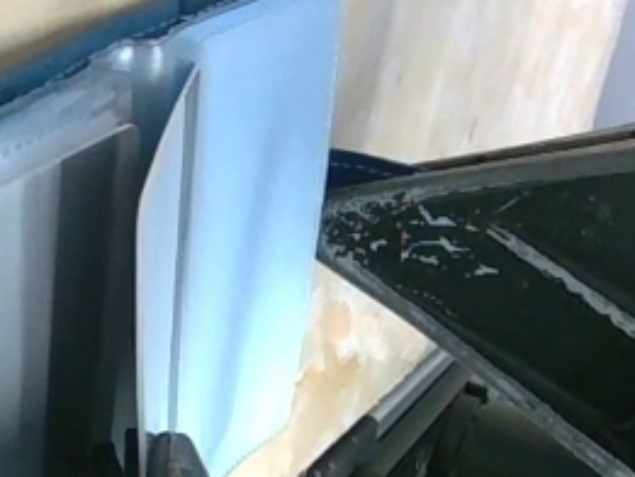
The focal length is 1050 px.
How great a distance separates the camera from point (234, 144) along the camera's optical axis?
174 millimetres

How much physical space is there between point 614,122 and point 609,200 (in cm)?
48.2

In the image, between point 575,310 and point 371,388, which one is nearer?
point 575,310

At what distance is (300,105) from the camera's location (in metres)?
0.193

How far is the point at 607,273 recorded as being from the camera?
7.96 inches

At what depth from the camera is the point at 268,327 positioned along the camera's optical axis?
0.668ft

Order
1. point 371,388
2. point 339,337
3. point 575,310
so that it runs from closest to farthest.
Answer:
point 575,310 < point 339,337 < point 371,388

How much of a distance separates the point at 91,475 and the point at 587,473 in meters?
0.296

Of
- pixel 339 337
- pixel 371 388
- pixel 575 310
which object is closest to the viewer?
pixel 575 310

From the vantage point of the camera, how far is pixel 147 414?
15.4cm

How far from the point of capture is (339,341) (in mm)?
282

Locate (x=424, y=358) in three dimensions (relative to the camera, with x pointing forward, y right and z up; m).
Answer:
(0.389, 0.037, -0.044)

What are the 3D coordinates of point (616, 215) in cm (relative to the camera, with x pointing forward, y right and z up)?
(20.0, 5.2, 0.4)

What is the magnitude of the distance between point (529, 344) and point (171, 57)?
0.097m

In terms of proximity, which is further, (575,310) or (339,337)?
(339,337)

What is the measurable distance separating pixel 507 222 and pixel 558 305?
0.018m

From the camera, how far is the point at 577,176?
200 millimetres

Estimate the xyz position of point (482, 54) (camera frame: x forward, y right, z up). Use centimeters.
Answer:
(33.6, 4.8, 5.5)

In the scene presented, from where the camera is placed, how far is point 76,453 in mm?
146

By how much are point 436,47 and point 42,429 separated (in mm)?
183

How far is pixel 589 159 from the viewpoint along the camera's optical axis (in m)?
0.199
